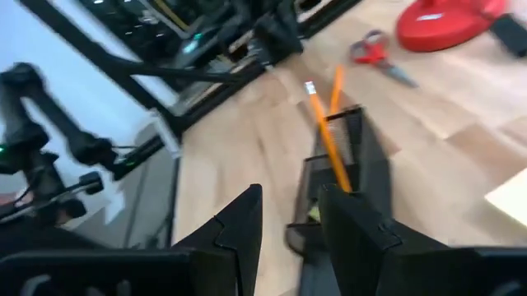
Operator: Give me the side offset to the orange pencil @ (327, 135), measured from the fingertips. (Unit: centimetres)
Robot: The lateral move that lines the hand up with the orange pencil @ (327, 135) is 5.4 centimetres right.
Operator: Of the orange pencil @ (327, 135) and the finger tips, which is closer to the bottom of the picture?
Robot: The finger tips are nearer the bottom of the picture than the orange pencil @ (327, 135).
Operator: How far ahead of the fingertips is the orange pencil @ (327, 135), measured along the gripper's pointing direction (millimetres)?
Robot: The gripper's remaining advance to be level with the orange pencil @ (327, 135) is 186 millimetres.
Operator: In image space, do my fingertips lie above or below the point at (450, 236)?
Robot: In the picture, the fingertips are above the point at (450, 236).
